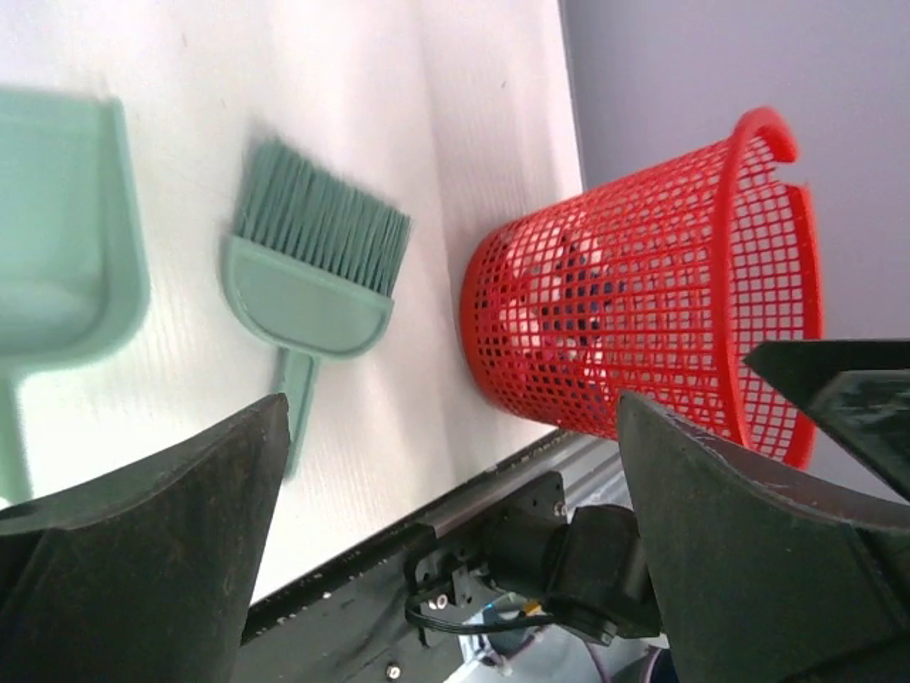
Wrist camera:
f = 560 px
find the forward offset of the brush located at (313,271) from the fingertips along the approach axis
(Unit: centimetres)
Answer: 17.2 centimetres.
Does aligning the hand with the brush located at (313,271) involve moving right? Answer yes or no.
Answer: No.
